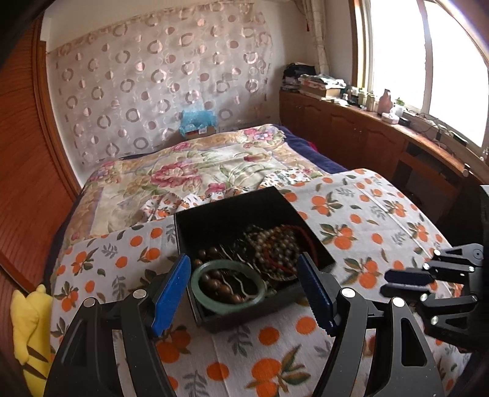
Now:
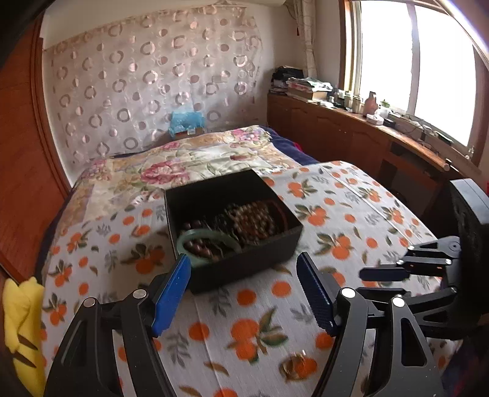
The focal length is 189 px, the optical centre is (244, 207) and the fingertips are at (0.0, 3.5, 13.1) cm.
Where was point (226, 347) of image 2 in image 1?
[246, 386]
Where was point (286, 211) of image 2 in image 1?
[313, 236]
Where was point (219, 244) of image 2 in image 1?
[238, 275]
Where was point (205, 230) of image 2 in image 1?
[223, 260]
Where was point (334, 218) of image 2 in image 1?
[361, 239]
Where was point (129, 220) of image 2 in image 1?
[137, 240]
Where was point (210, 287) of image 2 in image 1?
[229, 325]
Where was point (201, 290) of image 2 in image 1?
[219, 328]
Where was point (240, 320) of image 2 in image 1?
[261, 360]
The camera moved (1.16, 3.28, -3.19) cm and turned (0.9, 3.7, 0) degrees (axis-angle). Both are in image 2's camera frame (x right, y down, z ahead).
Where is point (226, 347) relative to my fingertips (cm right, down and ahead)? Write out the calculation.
Same point in image 1: (246, 386)
Lens distortion: too large to triangulate
Depth ~ 14.1 cm
Right of the camera ~ -1.7 cm
Down from the camera ~ 13.1 cm
From the fingertips = (right, down, depth) - fingertips = (-1.7, 13.1, 14.1) - (0.0, 3.5, 13.1) = (-1.7, 9.6, 1.0) cm
Would closing now pinch that exact spot? no
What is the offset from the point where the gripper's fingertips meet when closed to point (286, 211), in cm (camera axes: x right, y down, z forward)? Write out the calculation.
Same point in image 1: (313, 236)
Lens distortion: too large to triangulate
Depth ~ 20.6 cm
Right of the camera = (x - centre x) * depth / focal length = (286 - 244) * 20.6 / 189 = 4.6 cm
Down from the camera = (y - centre y) * depth / focal length = (211 - 207) * 20.6 / 189 = 0.4 cm
From the fingertips = (right, down, depth) - fingertips = (4.6, 0.4, 20.6) - (0.0, 3.5, 13.1) = (4.6, -3.1, 7.5) cm
Would closing now pinch that exact spot? no
